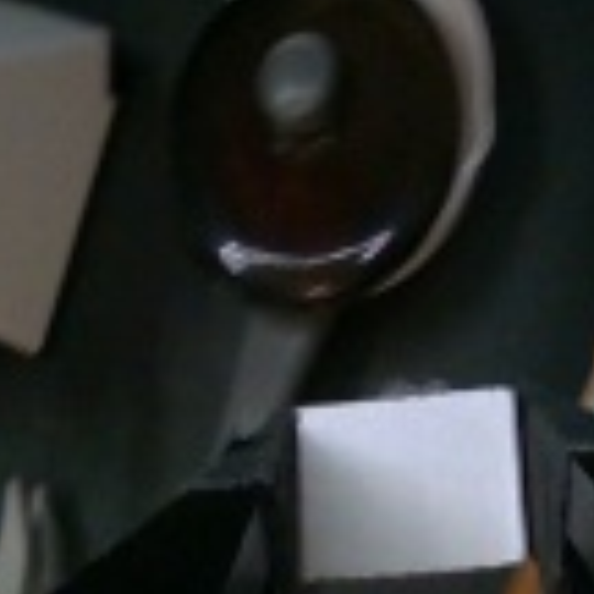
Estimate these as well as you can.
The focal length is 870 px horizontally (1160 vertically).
Roughly how far is the small dark pan at pixel 332,107 from the spot at pixel 514,228 in the actual scene in mm? Leave out the unit.

74

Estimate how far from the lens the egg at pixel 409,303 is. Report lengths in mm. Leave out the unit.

Can't see any egg

